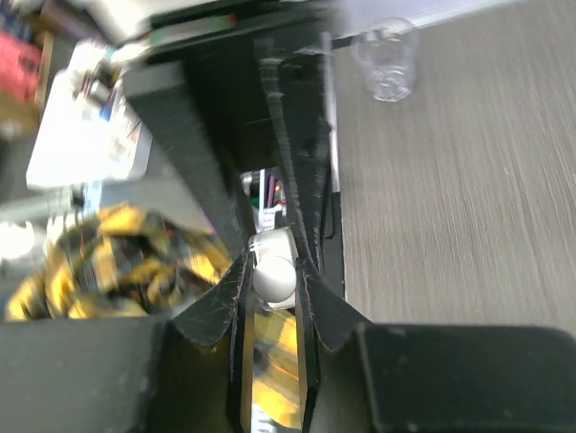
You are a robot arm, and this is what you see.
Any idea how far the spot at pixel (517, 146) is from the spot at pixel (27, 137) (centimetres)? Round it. 265 centimeters
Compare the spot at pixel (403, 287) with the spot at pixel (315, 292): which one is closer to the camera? the spot at pixel (315, 292)
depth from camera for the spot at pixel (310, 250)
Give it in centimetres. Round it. 16 centimeters
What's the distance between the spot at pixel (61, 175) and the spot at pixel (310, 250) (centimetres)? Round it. 72 centimeters
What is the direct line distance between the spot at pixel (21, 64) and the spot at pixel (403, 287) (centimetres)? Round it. 271 centimeters
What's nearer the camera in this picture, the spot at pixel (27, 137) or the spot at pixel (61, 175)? the spot at pixel (61, 175)
